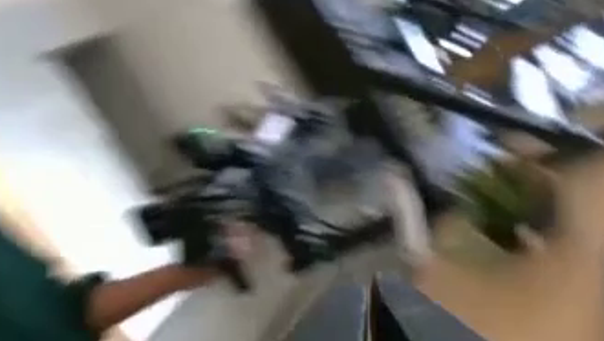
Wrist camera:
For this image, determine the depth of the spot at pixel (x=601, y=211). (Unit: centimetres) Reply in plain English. The spot at pixel (x=601, y=211) sits 50.2 cm from the camera.
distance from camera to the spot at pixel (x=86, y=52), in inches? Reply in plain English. The z-distance from the camera to the spot at pixel (x=86, y=52) is 118.7 in.
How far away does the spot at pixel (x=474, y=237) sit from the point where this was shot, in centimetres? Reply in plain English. The distance from the camera to the spot at pixel (x=474, y=237) is 58.6 cm.
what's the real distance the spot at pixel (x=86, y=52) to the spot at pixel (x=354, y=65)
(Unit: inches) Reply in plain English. Measured point to point, the spot at pixel (x=86, y=52) and the spot at pixel (x=354, y=65) are 99.5 in apart.
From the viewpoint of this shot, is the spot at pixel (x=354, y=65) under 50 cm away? No
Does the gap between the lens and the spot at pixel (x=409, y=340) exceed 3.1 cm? Yes
